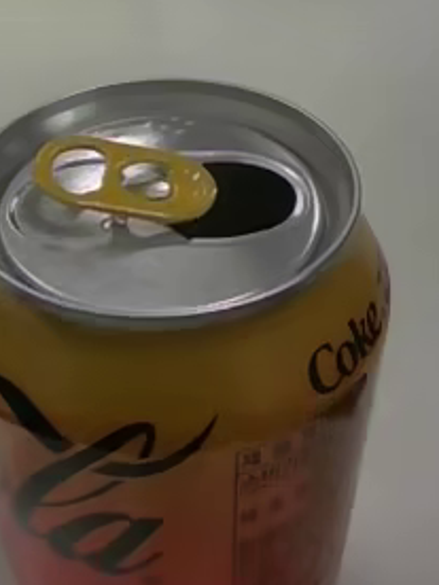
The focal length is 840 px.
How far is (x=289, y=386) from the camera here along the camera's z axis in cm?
10.7

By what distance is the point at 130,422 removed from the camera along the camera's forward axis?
0.342 feet

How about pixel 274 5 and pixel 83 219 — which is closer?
pixel 83 219

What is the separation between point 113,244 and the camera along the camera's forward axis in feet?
0.360

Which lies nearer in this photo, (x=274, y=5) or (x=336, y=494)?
(x=336, y=494)

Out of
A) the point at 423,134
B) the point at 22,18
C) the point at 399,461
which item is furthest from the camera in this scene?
the point at 22,18

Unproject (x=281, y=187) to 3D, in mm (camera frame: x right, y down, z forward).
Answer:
(9, -15, 119)

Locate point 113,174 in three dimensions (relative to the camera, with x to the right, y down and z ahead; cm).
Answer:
(-1.5, -1.7, 11.7)

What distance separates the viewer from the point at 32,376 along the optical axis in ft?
0.342

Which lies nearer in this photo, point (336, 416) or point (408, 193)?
point (336, 416)

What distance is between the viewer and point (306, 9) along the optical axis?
0.430 m

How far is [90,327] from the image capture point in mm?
101

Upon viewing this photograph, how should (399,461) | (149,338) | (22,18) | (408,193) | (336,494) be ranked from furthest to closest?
(22,18), (408,193), (399,461), (336,494), (149,338)

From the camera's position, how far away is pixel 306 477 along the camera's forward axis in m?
0.121

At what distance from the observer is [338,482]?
0.132 metres

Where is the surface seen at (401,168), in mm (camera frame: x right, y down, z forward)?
(71, -49, 327)

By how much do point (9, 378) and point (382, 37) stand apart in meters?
0.348

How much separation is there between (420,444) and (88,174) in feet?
0.491

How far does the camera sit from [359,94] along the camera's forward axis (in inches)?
14.49

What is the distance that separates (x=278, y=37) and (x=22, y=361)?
338 mm

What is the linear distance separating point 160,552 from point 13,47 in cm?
33.9

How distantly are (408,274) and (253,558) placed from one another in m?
0.171
